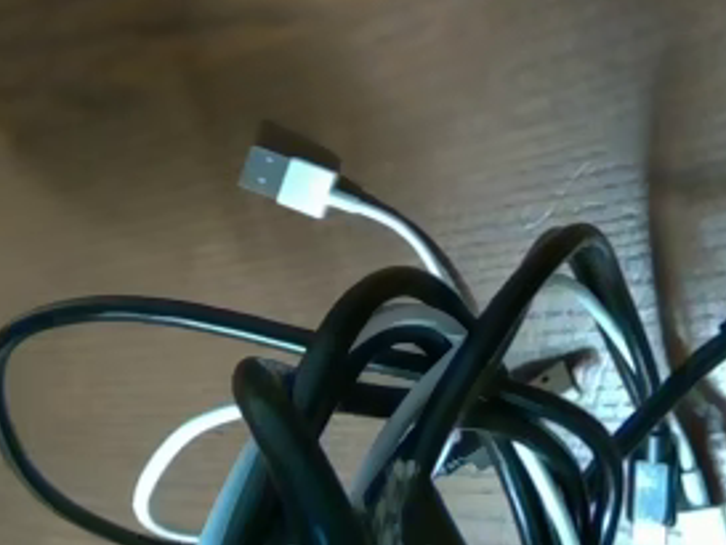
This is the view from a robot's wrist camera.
(1) How far is the white plug seen at (291,179) from where the picture was taken (millimetres)? No need to be exact.
Solution: 246 millimetres.
(2) Which of these two is further from the camera: the surface at (49,46), the surface at (33,525)?
Solution: The surface at (33,525) is farther.
(3) If you measured straight from the surface at (264,277) to the white plug seen at (291,179) with a ruler, what would you get (millimetres)? No need to be exact.
Solution: Just about 35 millimetres.
(4) Tell me how far it is between the surface at (49,46) and the surface at (33,525). [millimetres] No need to be exact.
Solution: My estimate is 217 millimetres.
